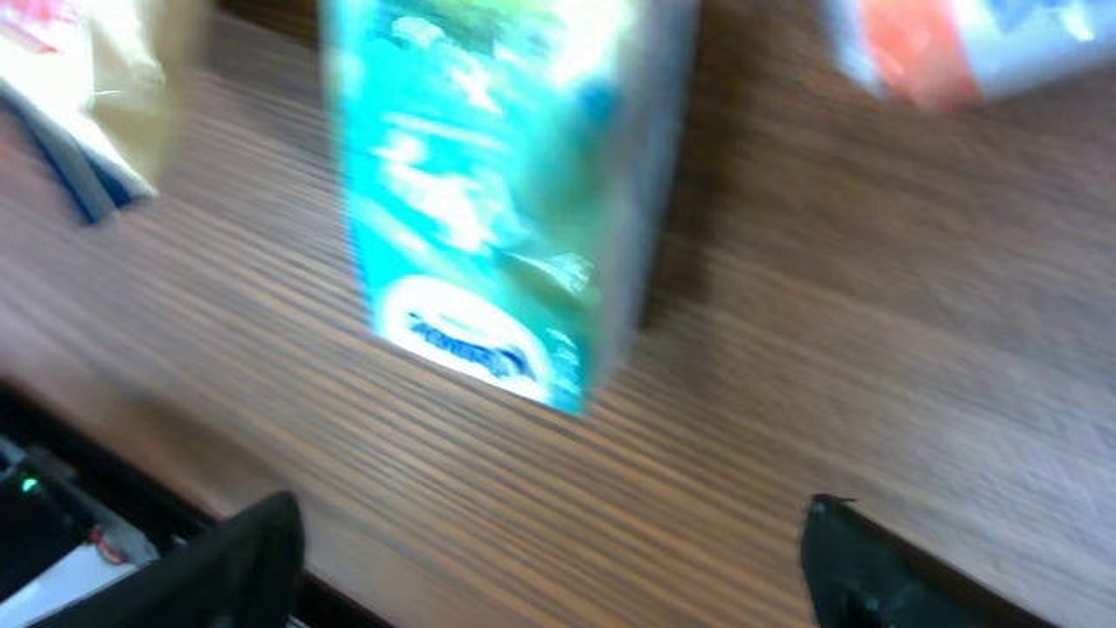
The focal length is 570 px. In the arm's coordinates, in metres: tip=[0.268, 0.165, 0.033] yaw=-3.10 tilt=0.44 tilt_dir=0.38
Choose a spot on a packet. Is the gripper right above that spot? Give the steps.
Packet: at (95, 53)
Going straight down, the gripper lands at: (637, 359)
Gap right in the image ~ -0.103 m
Gap up in the image ~ 0.064 m
Image right, in the arm's axes = (cos(yaw), sin(yaw)) = (cos(-3.10), sin(-3.10)) = (-0.999, -0.042)
Image up, in the arm's axes = (-sin(yaw), cos(yaw)) = (0.042, -0.999)
Move = gap right * image right + gap up * image up = -0.103 * (-0.999, -0.042) + 0.064 * (0.042, -0.999) = (0.106, -0.060) m
New position = tip + move = (0.268, 0.165) + (0.106, -0.060) = (0.374, 0.105) m
Length of the move = sqrt(0.106**2 + (-0.060)**2) = 0.122 m
Lined up (within 0.02 m)? 0.122 >= 0.02, so no
